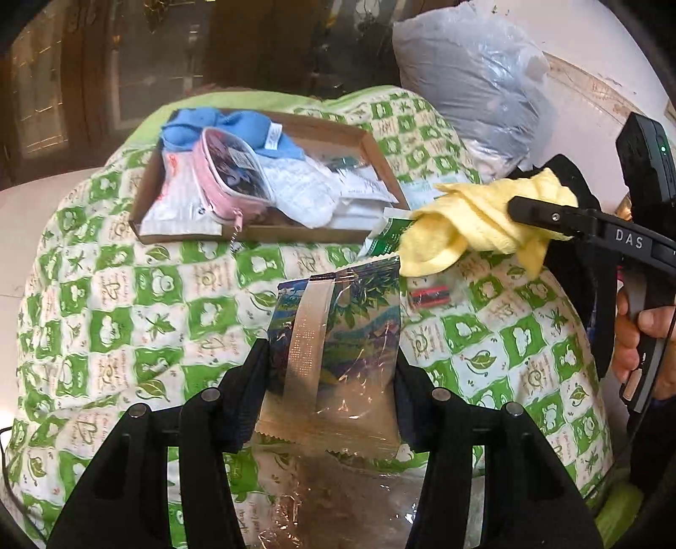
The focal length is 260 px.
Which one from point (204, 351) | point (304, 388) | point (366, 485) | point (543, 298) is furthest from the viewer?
point (543, 298)

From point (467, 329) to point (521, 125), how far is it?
50.4 centimetres

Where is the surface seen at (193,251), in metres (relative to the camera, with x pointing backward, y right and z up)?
(-0.220, -0.124, 0.024)

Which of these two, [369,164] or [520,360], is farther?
[369,164]

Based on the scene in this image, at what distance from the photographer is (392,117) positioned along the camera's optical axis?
39.6cm

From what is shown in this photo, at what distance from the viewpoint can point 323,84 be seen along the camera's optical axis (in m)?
0.899

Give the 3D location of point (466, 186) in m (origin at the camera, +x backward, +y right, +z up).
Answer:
(-0.178, 0.113, 0.072)

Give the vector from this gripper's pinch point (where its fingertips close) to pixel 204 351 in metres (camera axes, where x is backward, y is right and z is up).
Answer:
(-0.040, -0.088, -0.020)

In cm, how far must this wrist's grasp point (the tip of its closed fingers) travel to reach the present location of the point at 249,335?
8.5

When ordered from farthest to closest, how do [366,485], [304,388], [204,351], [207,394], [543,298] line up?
[543,298] → [204,351] → [366,485] → [304,388] → [207,394]

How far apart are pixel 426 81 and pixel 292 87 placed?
0.667 meters

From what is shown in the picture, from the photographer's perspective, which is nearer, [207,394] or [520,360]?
[207,394]

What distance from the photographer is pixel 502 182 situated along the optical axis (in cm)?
15.7

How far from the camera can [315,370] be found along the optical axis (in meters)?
0.100

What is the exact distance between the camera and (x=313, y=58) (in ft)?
2.584

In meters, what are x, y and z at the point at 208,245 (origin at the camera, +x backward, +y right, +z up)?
(-0.228, -0.111, 0.030)

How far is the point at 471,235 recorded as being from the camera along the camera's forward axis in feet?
0.555

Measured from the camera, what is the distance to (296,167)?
27.9 centimetres

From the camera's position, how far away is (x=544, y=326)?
17.6 cm

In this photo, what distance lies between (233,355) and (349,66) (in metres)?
1.177

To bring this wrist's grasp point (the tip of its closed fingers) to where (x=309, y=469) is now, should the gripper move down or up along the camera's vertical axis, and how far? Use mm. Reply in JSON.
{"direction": "down", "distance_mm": 90}

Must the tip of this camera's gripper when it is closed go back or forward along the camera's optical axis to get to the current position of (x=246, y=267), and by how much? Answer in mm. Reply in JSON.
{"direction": "forward", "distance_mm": 98}

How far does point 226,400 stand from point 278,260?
17.8cm

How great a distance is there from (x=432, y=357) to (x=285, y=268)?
6.03 inches

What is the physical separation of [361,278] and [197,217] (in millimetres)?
156

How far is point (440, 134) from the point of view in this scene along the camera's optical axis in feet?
1.283
